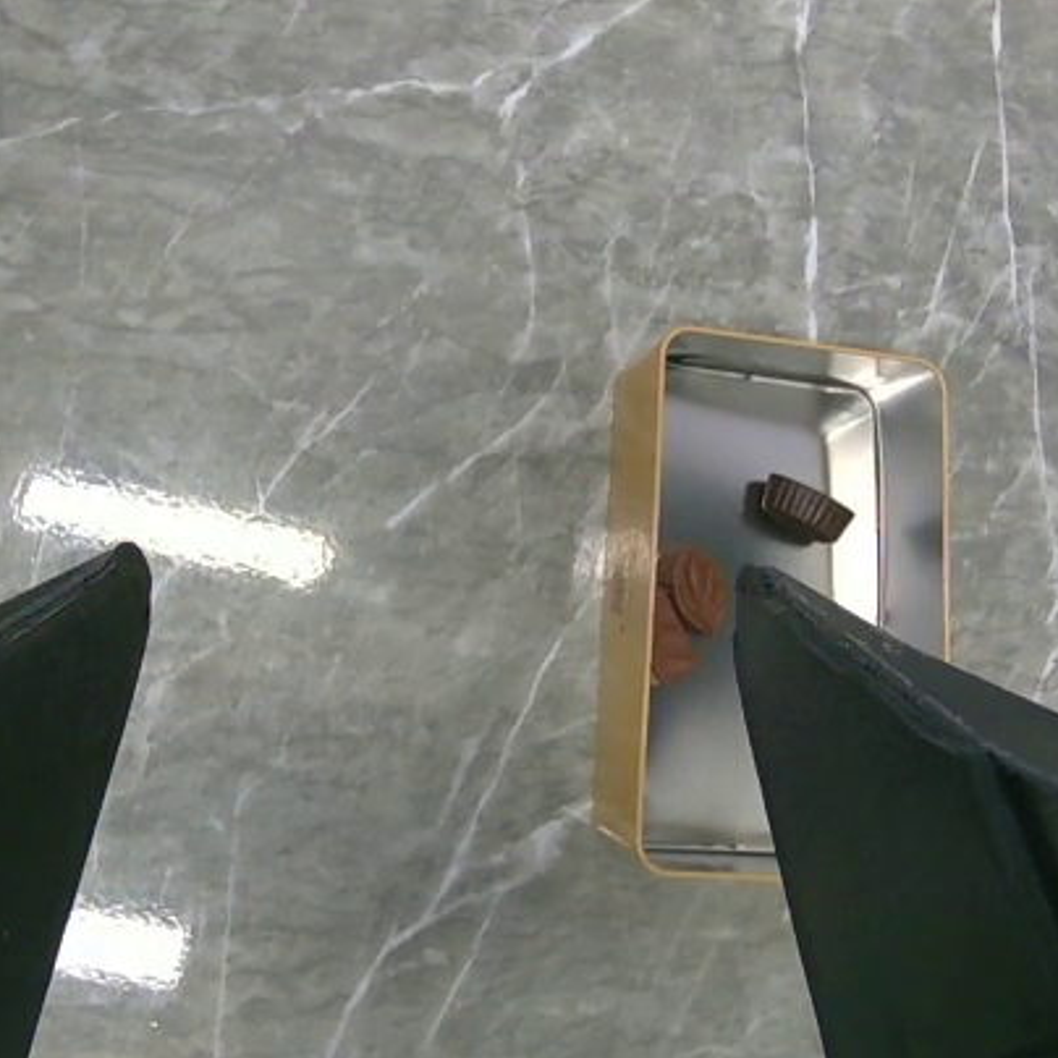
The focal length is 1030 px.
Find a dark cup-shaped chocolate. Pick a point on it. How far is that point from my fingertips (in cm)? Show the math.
Where the fingertips would meet: pixel (437, 581), depth ≈ 14.9 cm
Dark cup-shaped chocolate: pixel (800, 509), depth ≈ 40.0 cm
Forward = object depth - fingertip depth = 40.0 - 14.9 = 25.1 cm
Right of the fingertips ≈ 13.2 cm
Down from the fingertips ≈ 0.2 cm
Total distance = sqrt(forward^2 + right^2 + down^2) = sqrt(25.1^2 + 13.2^2 + 0.2^2) = 28.4 cm
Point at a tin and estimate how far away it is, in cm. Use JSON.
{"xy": [632, 611], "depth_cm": 37.2}
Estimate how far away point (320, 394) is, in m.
0.392
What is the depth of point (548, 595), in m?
0.395
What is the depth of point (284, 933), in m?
0.357
